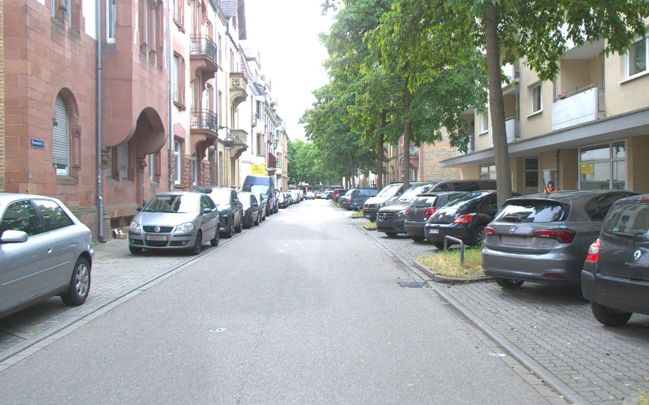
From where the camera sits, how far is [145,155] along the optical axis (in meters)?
21.2

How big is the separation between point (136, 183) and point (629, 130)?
16.0m

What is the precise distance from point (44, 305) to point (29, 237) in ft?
4.96

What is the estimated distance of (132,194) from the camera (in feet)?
67.0

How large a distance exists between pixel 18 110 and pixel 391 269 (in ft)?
28.6

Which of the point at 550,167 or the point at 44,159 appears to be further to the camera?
the point at 550,167

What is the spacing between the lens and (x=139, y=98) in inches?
701

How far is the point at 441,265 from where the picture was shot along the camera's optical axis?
441 inches

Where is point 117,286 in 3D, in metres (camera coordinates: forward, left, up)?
(9.28, 3.21, -1.24)

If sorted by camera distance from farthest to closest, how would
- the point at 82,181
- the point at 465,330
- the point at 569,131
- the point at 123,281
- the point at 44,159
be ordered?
the point at 569,131 > the point at 82,181 > the point at 44,159 > the point at 123,281 > the point at 465,330

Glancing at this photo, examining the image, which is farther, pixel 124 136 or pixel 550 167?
pixel 550 167

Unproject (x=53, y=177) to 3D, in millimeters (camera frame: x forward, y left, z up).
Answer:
(14371, 6487, 561)

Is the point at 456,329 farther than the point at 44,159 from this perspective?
No

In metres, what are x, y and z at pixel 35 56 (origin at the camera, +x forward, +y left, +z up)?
(13.46, 6.50, 3.13)

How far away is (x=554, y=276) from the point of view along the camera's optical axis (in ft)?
26.3

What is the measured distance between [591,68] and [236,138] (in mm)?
24666

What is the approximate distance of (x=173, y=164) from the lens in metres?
26.0

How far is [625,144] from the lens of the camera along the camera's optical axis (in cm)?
1880

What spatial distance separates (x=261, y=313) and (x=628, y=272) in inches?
166

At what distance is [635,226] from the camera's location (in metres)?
6.30

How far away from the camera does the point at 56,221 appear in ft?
26.0

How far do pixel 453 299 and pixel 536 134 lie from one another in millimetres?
19984

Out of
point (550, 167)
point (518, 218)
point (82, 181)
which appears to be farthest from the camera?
point (550, 167)
